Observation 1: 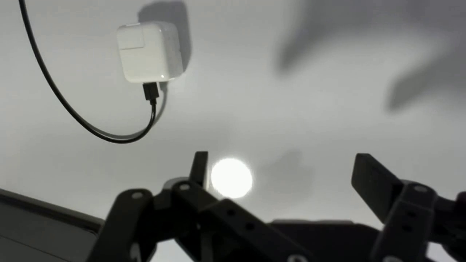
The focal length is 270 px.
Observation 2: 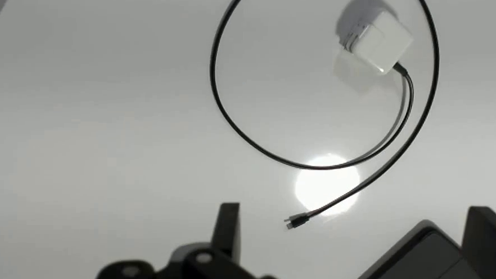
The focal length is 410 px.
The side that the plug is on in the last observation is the right.
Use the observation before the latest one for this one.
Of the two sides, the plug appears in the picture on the left.
